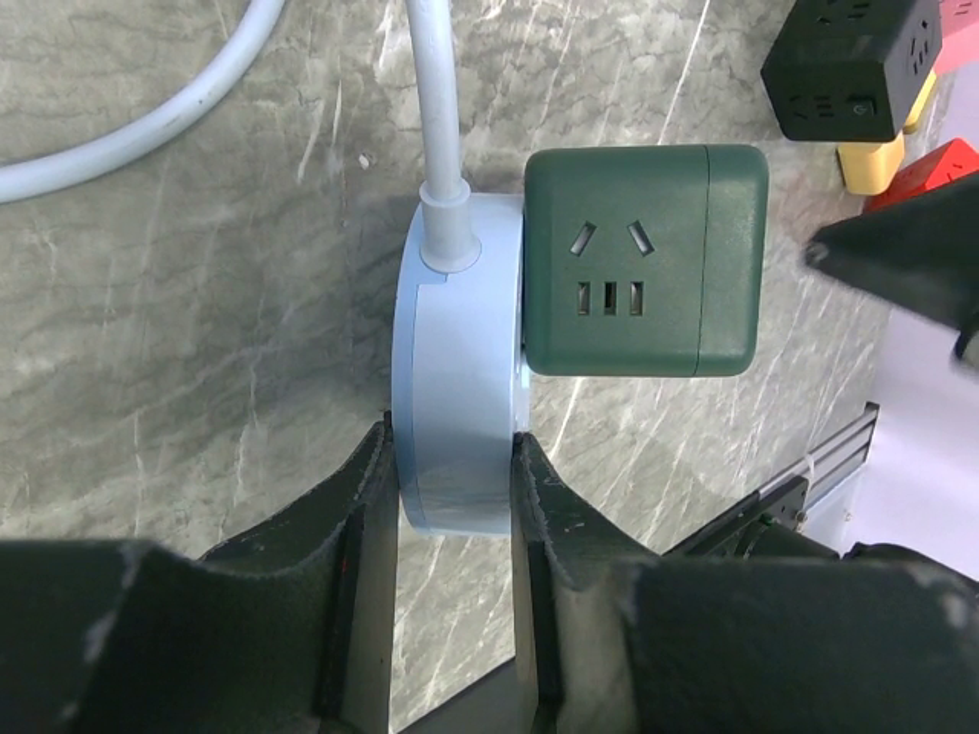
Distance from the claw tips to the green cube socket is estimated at 6.6 cm.
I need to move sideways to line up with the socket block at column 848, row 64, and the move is 17.8 cm to the right.
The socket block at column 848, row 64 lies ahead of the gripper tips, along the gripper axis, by 21.8 cm.
